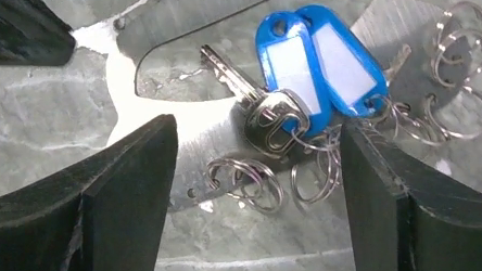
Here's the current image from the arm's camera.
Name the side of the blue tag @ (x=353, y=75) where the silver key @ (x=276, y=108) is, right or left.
Left

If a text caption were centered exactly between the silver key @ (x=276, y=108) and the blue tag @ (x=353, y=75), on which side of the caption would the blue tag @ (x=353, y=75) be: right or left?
Right

